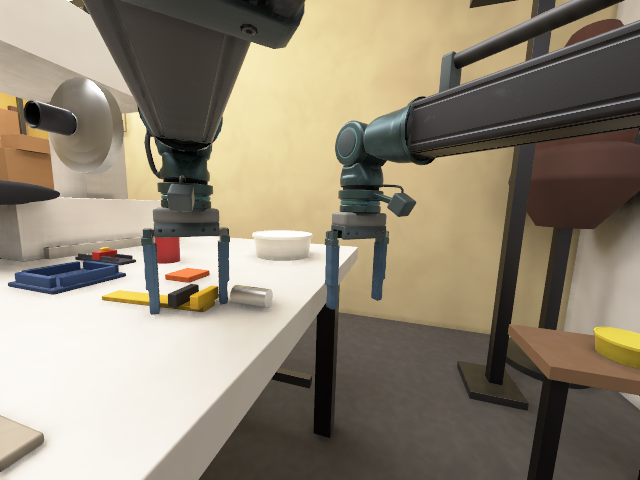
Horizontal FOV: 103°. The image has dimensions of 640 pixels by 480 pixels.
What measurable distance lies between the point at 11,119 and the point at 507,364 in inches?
170.27

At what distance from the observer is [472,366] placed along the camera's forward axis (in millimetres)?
1419

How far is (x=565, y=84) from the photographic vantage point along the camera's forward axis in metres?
0.182

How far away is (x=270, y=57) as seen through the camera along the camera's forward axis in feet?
6.835

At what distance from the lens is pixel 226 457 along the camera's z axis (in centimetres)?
91.1

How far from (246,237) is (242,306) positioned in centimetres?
204.3

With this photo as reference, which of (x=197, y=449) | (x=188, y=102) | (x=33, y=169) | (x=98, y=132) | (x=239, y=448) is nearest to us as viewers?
(x=188, y=102)

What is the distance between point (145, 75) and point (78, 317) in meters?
0.368

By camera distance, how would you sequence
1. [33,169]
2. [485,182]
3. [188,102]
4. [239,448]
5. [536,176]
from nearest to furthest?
[188,102] < [239,448] < [536,176] < [485,182] < [33,169]

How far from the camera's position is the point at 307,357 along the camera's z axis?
5.000ft

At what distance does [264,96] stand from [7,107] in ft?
8.748

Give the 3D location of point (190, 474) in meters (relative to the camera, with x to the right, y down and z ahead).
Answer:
(-0.093, 0.169, 0.182)

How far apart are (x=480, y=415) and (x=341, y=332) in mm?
910

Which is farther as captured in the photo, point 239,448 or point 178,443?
point 239,448

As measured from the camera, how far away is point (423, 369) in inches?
56.81

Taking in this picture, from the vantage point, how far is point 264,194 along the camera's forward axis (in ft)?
7.375

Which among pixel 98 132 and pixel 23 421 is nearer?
pixel 23 421

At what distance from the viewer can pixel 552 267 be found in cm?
144.8

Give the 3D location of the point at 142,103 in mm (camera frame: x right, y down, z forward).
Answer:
(-118, -91, 168)

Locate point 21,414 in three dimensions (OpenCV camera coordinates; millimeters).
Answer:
(-220, 128, 186)

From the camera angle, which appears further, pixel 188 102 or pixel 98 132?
pixel 98 132

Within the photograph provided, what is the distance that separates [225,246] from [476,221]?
190.7 centimetres

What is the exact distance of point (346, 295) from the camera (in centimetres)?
214.7
